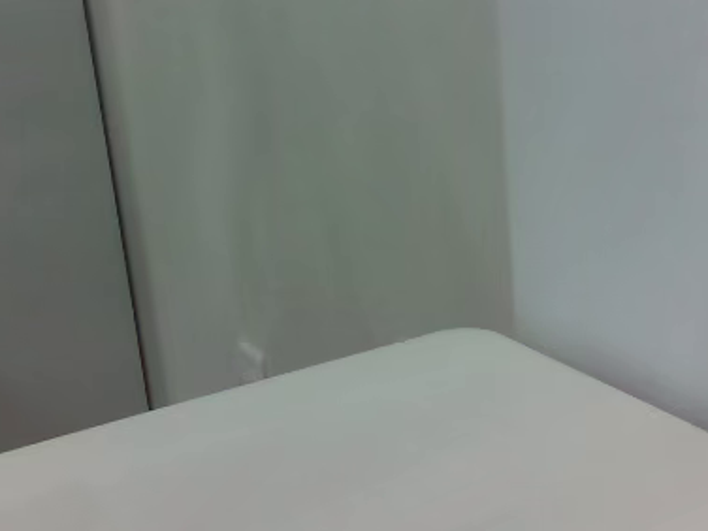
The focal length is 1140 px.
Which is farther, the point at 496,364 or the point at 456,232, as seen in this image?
the point at 456,232

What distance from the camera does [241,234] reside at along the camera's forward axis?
1625 mm

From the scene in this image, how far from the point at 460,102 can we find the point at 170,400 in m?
1.204

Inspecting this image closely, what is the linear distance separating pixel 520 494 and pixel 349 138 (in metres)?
0.762

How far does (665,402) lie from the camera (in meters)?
0.646

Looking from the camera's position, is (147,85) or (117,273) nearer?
(147,85)

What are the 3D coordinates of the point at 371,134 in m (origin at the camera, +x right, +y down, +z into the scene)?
(0.020, -0.141, 1.224)

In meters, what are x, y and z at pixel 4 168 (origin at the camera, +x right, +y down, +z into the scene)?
(-0.623, -0.173, 2.006)

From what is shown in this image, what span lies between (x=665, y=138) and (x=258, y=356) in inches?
45.04

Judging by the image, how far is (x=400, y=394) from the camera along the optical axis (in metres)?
0.675

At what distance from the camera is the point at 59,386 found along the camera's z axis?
217.8 centimetres

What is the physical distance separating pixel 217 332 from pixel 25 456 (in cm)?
118.1

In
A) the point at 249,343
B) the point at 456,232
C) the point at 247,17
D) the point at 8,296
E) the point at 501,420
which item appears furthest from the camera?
the point at 8,296

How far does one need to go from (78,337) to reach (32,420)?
0.603ft

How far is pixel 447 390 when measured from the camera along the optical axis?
67.3 cm

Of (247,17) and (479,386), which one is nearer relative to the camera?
(479,386)

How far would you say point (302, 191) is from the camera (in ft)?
4.641

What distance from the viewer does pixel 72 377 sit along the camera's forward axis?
218.0 cm

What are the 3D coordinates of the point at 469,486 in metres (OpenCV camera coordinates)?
(0.056, 0.107, 0.566)

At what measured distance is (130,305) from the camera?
216.9cm

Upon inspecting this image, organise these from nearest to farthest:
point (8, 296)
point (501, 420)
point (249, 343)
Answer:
1. point (501, 420)
2. point (249, 343)
3. point (8, 296)

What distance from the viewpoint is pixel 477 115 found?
1037 mm

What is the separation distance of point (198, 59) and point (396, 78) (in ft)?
1.746
